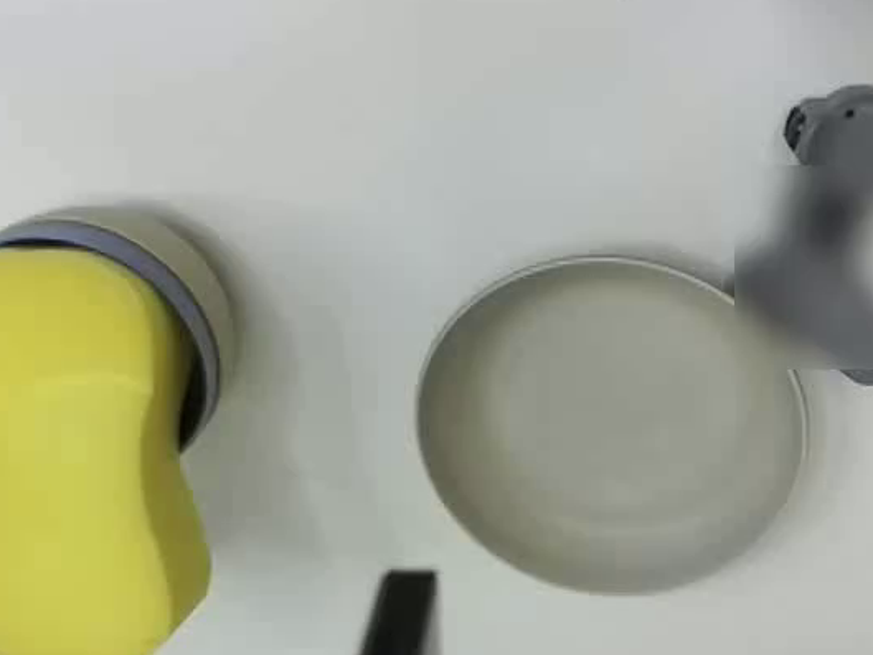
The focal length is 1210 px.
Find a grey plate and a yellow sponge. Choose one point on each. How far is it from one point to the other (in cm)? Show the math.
Grey plate: at (613, 408), depth ≈ 73.2 cm
Yellow sponge: at (55, 350), depth ≈ 60.7 cm
Offset in the image plane ≈ 28.8 cm
Depth offset = 73.2 − 60.7 = 12.5 cm
Distance = √(offset in the image plane² + depth offset²) = √(28.8² + 12.5²) = 31.4 cm
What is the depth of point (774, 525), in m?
0.773
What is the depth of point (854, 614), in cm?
80.7
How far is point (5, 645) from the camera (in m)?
0.654
